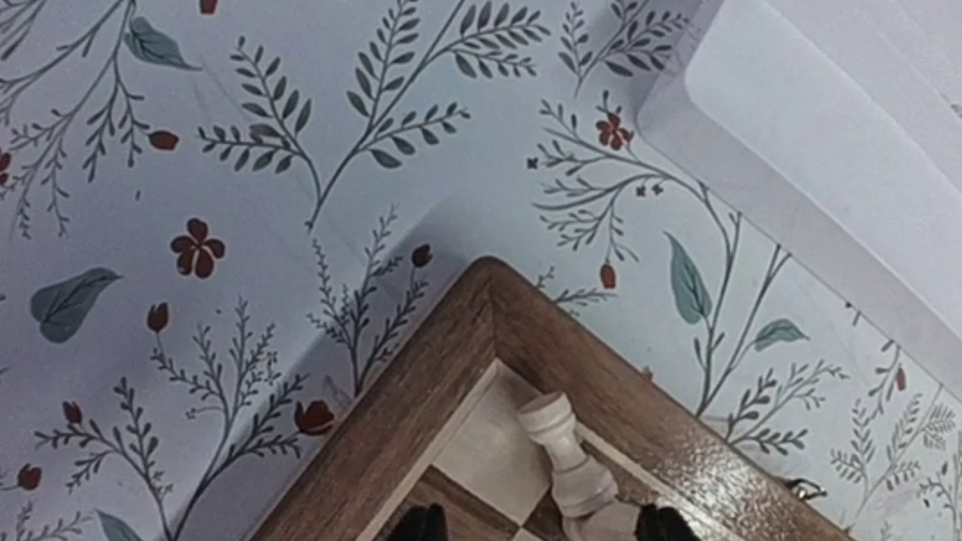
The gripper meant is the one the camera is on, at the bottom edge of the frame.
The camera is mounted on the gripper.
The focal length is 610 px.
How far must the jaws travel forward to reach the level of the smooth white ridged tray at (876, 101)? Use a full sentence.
The smooth white ridged tray at (876, 101) lies ahead of the gripper tips, along the gripper axis, by 0.199 metres.

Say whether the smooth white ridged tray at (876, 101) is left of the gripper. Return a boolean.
false

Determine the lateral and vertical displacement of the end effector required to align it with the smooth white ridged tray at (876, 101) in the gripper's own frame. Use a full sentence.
The sideways and vertical offset from the gripper's axis to the smooth white ridged tray at (876, 101) is 0.160 metres to the right and 0.028 metres up.

